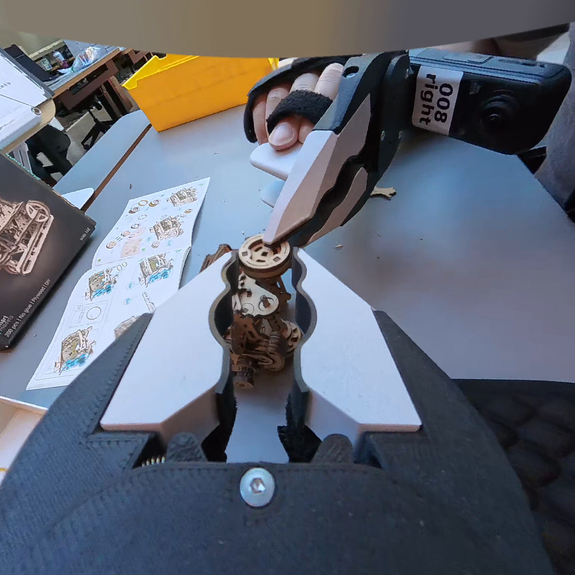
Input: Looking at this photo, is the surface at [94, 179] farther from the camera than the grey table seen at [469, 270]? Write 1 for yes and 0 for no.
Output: 1
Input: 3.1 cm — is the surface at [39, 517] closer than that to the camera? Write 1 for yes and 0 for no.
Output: 0
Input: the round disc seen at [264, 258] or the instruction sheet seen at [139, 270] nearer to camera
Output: The closer one is the round disc.
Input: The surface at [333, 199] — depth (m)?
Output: The depth is 0.186 m.
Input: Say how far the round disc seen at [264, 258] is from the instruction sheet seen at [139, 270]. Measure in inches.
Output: 9.2 in or so.
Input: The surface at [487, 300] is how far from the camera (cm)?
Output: Maybe 21.1 cm.
